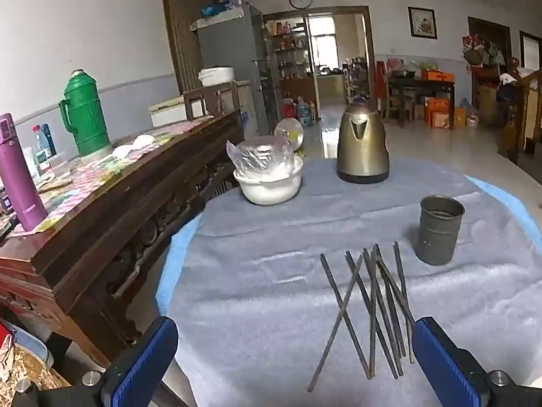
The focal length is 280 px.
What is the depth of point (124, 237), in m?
0.475
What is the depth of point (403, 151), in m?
2.730
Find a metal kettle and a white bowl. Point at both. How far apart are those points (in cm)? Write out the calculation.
Metal kettle: at (361, 137), depth ≈ 68.6 cm
White bowl: at (261, 193), depth ≈ 68.0 cm
Difference in the image plane ≈ 30.2 cm
Depth difference = 68.6 − 68.0 = 0.6 cm
Distance = √(difference in the image plane² + depth difference²) = √(30.2² + 0.6²) = 30.2 cm
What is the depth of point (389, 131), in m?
3.454
